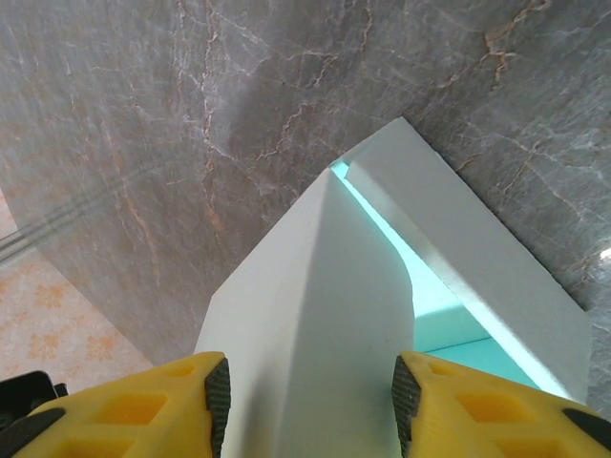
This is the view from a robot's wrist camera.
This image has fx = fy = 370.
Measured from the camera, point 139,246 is 36cm away.
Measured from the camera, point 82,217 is 42cm away.
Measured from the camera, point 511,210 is 13cm away.
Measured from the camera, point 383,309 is 10cm away.
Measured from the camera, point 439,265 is 11cm away.
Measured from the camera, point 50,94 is 29cm away.
